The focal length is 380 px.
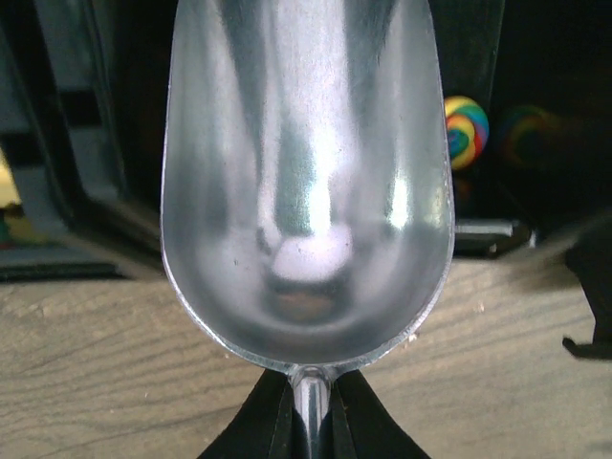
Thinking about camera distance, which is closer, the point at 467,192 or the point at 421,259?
the point at 421,259

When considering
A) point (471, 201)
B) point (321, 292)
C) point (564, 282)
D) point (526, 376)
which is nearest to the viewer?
point (321, 292)

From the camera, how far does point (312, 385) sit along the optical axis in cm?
6.4

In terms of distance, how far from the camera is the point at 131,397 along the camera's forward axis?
20.3 centimetres

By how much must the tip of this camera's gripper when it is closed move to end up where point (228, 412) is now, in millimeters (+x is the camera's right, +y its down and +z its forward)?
(-46, 64, 110)

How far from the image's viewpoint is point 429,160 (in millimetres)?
84

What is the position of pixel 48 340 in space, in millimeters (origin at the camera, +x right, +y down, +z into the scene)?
(-134, 55, 190)

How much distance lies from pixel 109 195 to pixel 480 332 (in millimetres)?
169

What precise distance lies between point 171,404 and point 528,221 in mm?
195

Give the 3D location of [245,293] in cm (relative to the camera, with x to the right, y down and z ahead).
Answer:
(-1.4, 1.3, 8.3)

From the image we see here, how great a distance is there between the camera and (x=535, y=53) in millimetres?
111

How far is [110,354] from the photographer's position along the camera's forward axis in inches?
7.56

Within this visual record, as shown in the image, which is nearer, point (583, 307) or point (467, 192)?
point (467, 192)

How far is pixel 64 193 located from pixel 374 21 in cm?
8.1

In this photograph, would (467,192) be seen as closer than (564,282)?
Yes

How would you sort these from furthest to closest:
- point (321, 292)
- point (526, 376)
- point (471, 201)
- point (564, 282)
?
1. point (526, 376)
2. point (564, 282)
3. point (471, 201)
4. point (321, 292)

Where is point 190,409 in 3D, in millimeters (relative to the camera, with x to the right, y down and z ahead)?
(-66, 98, 205)

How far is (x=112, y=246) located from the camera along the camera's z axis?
94 millimetres

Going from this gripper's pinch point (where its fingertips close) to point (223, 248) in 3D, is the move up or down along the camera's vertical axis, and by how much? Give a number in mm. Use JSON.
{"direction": "up", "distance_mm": 31}

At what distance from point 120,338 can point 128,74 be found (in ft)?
0.507

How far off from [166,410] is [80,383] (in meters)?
0.048

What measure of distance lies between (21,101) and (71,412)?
207 mm

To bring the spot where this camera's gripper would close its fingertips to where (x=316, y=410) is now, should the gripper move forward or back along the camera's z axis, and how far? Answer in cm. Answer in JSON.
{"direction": "back", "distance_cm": 3.2}

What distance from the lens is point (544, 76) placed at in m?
0.108

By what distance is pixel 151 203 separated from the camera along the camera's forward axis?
0.284 feet

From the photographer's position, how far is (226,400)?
0.661ft

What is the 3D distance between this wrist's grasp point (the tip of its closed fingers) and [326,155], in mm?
55
